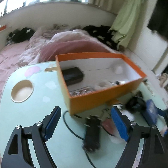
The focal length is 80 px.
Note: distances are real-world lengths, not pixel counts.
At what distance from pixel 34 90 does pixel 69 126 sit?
4.92 inches

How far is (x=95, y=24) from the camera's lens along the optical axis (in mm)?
894

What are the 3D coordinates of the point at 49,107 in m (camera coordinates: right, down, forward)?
(-0.075, 0.050, 0.155)

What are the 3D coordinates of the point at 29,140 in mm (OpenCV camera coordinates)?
(-105, 103, 96)

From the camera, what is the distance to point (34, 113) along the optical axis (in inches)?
5.41

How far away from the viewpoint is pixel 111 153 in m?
0.11

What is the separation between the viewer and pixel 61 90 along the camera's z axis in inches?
7.14

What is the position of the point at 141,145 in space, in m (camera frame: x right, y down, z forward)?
(0.137, 0.141, 0.107)

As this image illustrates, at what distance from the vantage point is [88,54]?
8.02 inches

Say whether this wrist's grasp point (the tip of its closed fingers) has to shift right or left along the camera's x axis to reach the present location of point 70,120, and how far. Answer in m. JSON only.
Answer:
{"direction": "left", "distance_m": 0.029}

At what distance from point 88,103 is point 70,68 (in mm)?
115

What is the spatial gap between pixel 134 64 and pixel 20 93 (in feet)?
1.18

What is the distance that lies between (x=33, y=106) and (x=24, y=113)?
1.14 inches

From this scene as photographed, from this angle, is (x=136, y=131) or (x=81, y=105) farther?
(x=81, y=105)

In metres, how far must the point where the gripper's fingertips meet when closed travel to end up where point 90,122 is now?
0.03

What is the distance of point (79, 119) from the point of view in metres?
0.15

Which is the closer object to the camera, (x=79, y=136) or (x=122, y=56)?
(x=79, y=136)

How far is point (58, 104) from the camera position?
0.543ft

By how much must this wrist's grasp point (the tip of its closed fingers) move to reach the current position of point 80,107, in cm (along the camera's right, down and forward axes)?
(-0.9, -0.2, 1.3)

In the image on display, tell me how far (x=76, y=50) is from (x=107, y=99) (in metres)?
0.23

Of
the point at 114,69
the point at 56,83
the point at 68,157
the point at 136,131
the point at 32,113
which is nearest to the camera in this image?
the point at 136,131

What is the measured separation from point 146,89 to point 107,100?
211 millimetres

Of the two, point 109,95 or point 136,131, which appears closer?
point 136,131

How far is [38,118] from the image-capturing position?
13.3 centimetres

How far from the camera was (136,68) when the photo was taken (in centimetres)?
22.2

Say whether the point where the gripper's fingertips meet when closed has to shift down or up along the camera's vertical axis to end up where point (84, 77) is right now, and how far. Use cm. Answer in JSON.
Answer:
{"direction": "up", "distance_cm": 6.4}

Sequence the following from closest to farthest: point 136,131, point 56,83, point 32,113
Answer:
point 136,131
point 32,113
point 56,83
